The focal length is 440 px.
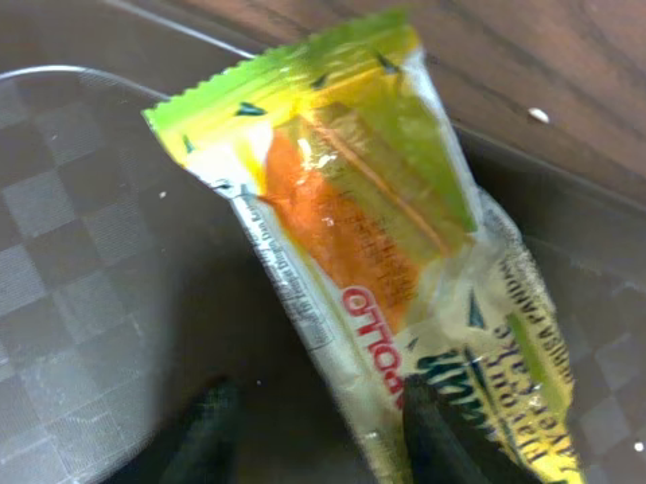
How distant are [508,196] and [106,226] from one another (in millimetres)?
101

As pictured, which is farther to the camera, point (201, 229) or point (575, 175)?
point (575, 175)

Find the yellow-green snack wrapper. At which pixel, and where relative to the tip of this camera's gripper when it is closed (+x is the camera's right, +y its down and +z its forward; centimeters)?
(392, 256), offset (1.7, -3.1, -0.6)

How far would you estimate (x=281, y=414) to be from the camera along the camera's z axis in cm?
10.3

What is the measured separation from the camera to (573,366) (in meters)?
0.12

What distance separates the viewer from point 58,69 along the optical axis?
0.10 metres

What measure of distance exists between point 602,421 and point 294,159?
0.366 feet

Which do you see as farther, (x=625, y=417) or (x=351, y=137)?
(x=625, y=417)

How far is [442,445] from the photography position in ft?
0.21

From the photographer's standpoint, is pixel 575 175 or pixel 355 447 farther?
pixel 575 175

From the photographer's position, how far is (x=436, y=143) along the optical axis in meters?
0.09

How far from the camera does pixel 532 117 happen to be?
4.99 inches

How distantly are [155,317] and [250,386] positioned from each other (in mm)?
27

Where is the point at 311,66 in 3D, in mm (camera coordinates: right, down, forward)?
(-2, -35, 87)

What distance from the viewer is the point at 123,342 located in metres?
0.10

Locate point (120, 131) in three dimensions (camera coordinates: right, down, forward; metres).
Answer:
(-0.046, -0.025, 0.099)

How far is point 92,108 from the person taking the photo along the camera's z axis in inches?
3.85

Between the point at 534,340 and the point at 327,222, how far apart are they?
51 millimetres
